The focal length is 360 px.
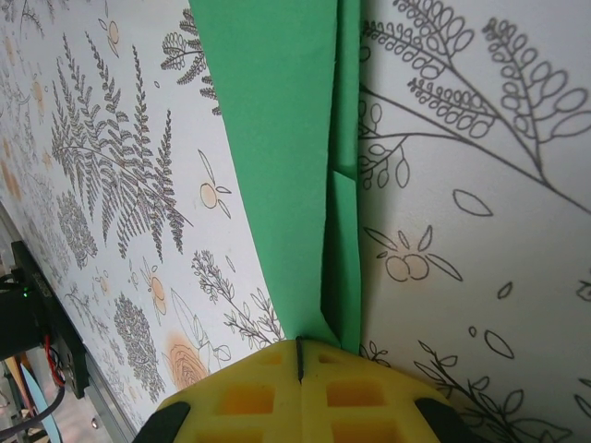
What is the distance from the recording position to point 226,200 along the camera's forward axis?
0.338 feet

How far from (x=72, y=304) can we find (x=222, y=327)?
0.23 m

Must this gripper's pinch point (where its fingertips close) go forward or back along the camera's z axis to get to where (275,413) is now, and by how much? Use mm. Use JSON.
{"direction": "back", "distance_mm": 34}

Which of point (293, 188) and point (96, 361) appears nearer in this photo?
point (293, 188)

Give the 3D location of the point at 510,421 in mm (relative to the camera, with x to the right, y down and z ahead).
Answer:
(36, 34, 60)

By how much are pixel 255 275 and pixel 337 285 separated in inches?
1.28

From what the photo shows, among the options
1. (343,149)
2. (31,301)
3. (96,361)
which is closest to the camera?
(343,149)

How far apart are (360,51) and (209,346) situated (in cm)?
11.2

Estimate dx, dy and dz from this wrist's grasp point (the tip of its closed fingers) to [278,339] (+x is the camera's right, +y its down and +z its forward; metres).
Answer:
(-0.007, -0.002, 0.008)

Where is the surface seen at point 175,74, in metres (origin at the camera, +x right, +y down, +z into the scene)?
(-0.036, -0.043, 0.106)

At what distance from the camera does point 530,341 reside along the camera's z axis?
0.06 metres

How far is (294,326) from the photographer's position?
86 mm

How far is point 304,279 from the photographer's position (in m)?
0.08

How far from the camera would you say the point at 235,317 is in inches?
4.52

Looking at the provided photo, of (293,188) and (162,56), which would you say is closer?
(293,188)

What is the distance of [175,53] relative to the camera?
0.10 metres

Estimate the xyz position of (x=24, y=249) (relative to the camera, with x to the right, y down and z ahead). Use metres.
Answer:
(-0.306, 0.032, 0.399)

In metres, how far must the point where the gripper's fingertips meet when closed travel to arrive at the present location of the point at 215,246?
0.04

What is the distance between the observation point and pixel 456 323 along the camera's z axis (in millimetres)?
63

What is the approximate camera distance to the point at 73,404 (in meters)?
0.38

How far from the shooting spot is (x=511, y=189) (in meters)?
0.05

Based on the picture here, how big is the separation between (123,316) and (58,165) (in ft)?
0.34

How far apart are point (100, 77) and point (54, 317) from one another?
0.889 feet

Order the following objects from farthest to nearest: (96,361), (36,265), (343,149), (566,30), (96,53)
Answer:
(36,265) > (96,361) > (96,53) > (343,149) > (566,30)

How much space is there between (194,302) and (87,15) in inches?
4.72

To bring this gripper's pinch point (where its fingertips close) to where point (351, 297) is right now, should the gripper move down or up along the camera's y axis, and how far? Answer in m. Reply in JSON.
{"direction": "up", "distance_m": 0.020}

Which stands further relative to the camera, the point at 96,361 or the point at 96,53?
the point at 96,361
